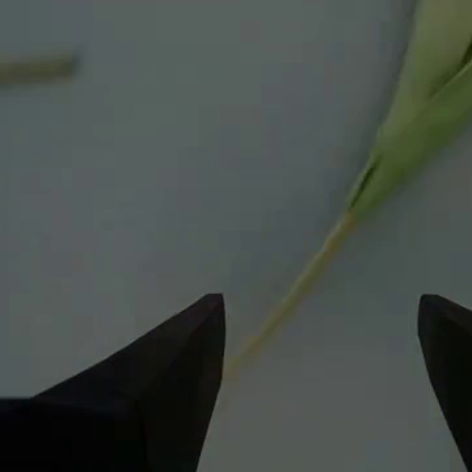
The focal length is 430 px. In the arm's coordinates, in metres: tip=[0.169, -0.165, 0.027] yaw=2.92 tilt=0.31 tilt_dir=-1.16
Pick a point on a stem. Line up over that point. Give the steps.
Stem: at (283, 310)
Going straight down, the gripper lands at: (337, 280)
Error right in the picture ≈ -0.018 m
Error up in the picture ≈ -0.012 m
Picture right, in the arm's axes = (cos(yaw), sin(yaw)) = (cos(2.92), sin(2.92)) = (-0.976, 0.220)
Picture up, in the arm's axes = (-sin(yaw), cos(yaw)) = (-0.220, -0.976)
Move = error right × picture right + error up × picture up = -0.018 × (-0.976, 0.220) + (-0.012) × (-0.220, -0.976) = (0.020, 0.008) m
Target = tip + move = (0.169, -0.165) + (0.020, 0.008) = (0.189, -0.157) m
Length of the move = √(0.020² + 0.008²) = 0.022 m
Already lined up (within 0.02 m)? 0.022 ≥ 0.02, so no
